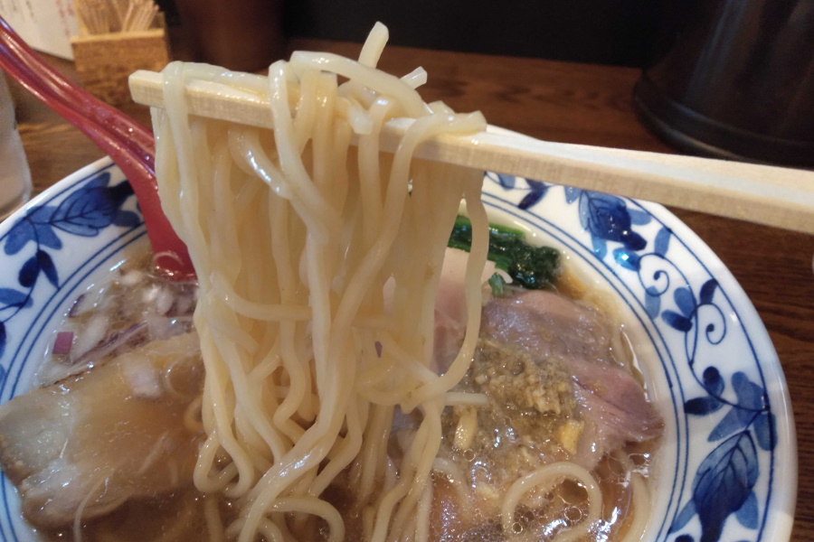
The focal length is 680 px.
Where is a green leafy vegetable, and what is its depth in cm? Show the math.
Location: (512, 254)
Edge pixels: (453, 227), (557, 275)
Apparent size = √((557 − 453)² + (275 − 227)²) = 115 px
Real size ≈ 4.6 cm
Depth = focal length × real size / apparent size = 680 × 4.6 / 115 = 27.2 cm
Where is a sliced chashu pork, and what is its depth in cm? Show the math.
Location: (582, 360)
Edge pixels: (515, 295), (642, 440)
Apparent size = √((642 − 515)² + (440 − 295)²) = 193 px
Real size ≈ 6.8 cm
Depth = focal length × real size / apparent size = 680 × 6.8 / 193 = 24.0 cm
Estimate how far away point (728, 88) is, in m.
0.29
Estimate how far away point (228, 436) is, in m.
0.19
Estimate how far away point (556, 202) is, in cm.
27.4
